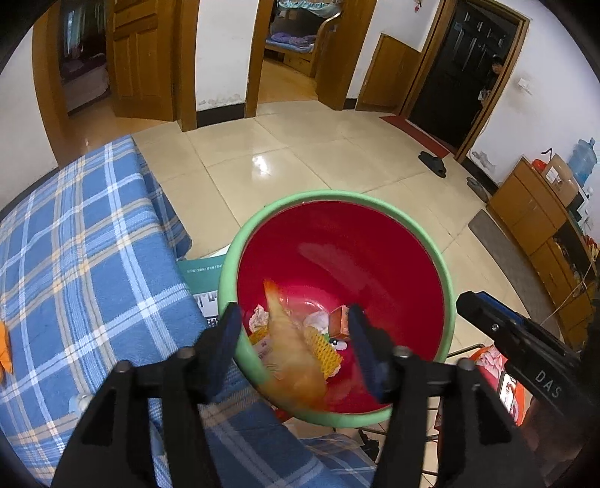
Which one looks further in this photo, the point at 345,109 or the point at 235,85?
the point at 345,109

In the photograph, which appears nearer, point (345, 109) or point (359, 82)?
point (359, 82)

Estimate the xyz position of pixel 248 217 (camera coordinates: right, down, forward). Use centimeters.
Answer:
(-20.2, -12.6, 92.5)

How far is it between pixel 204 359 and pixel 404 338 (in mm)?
268

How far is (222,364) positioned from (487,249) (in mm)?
1661

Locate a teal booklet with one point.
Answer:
(201, 274)

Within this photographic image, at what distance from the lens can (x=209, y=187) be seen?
988 mm

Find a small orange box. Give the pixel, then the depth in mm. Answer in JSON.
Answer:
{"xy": [339, 321], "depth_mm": 356}

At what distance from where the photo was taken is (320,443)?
27.0 cm

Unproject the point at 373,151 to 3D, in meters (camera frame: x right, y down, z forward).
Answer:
(0.539, -0.689, 1.475)

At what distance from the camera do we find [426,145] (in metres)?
1.850

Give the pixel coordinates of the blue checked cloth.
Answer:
[86,262]

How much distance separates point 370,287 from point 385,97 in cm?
248.2

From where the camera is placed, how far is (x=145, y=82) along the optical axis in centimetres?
106.0

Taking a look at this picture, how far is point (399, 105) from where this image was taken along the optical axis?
2149mm

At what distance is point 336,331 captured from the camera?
1.168 ft

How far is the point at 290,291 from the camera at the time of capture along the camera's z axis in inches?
16.52

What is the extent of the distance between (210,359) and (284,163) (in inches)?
48.20

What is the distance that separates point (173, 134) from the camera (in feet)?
3.995

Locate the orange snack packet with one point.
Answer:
(291, 349)

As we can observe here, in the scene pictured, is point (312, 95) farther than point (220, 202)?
Yes

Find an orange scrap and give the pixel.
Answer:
[5,353]
